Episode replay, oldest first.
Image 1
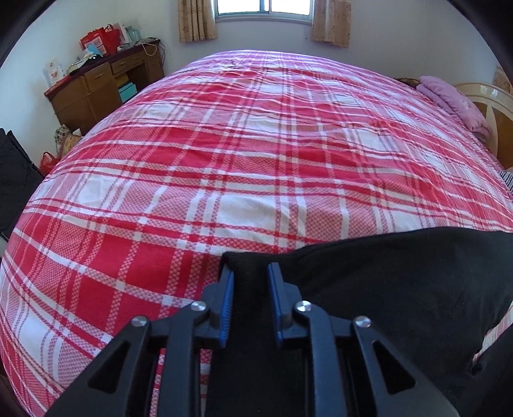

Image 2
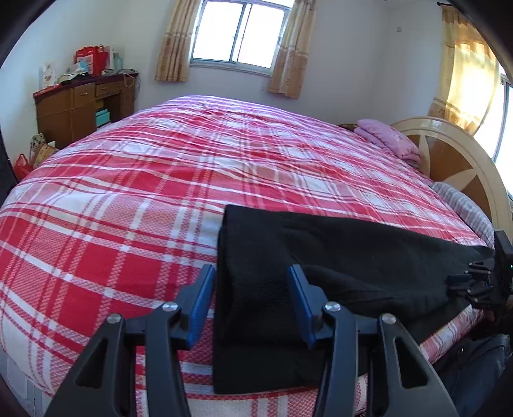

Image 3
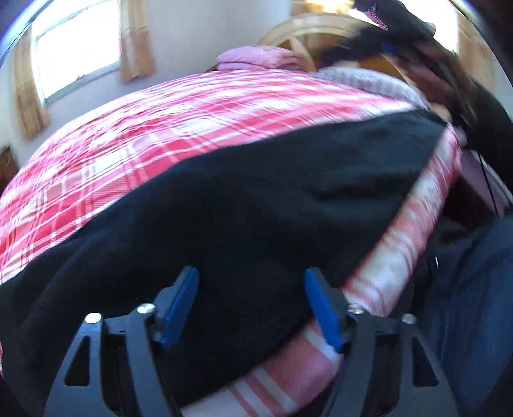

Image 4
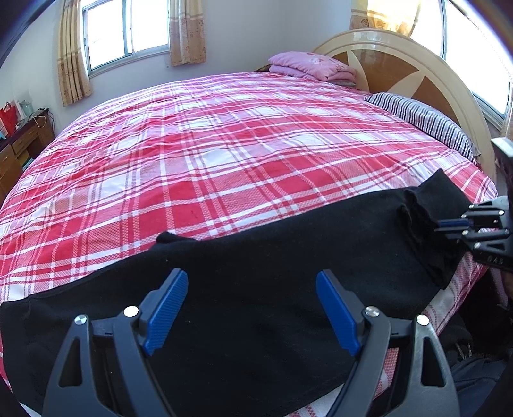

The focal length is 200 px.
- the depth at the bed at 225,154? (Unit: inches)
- Approximately 11.0 in.
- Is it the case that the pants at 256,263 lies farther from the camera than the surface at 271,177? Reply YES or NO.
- NO.
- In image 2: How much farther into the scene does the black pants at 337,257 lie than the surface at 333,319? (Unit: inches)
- The gap is 3.9 in.
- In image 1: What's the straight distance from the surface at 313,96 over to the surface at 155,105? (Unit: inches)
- My estimate is 11.6 in.
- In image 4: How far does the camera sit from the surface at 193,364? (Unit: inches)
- I'd say 4.0 in.
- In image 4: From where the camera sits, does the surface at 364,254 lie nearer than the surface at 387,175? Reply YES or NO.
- YES.
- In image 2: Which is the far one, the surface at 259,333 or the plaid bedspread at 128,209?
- That would be the plaid bedspread at 128,209.
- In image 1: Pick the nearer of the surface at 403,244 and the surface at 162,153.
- Pretty sure it's the surface at 403,244.
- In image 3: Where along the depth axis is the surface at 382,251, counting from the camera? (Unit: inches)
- The camera is 5.3 in from the surface at 382,251.
